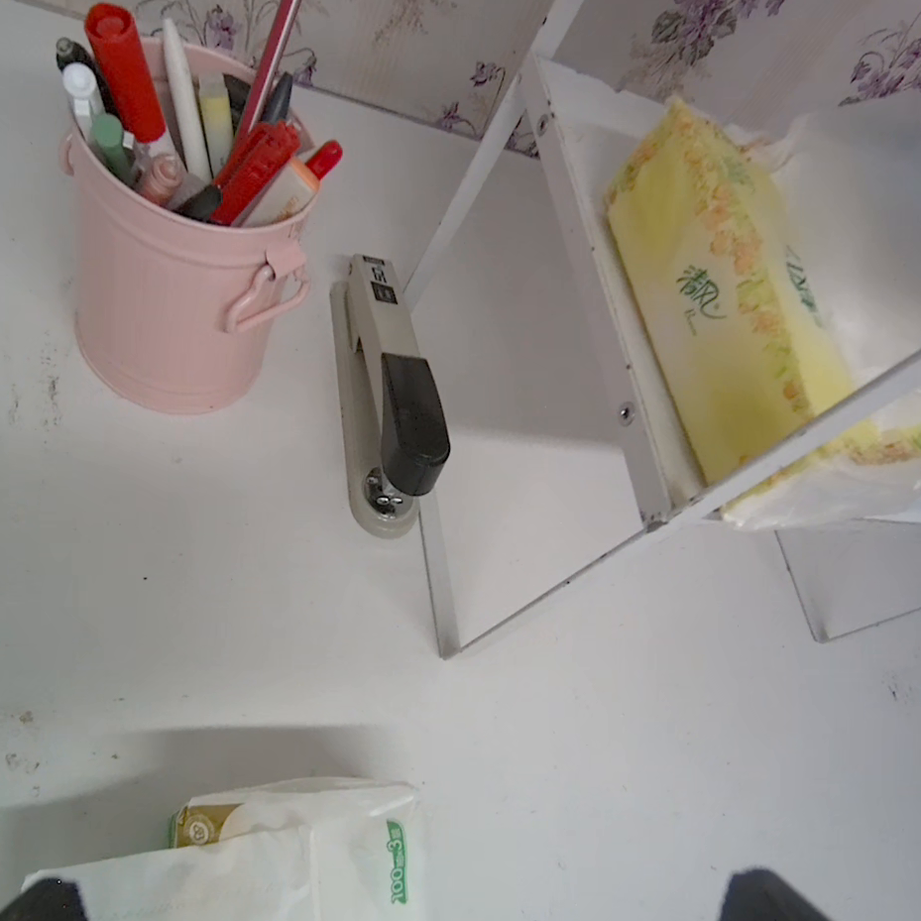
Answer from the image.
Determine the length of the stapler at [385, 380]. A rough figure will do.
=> 6 inches.
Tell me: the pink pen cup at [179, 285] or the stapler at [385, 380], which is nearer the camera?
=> The pink pen cup.
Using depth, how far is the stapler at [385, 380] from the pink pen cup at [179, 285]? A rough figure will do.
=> 4 inches.
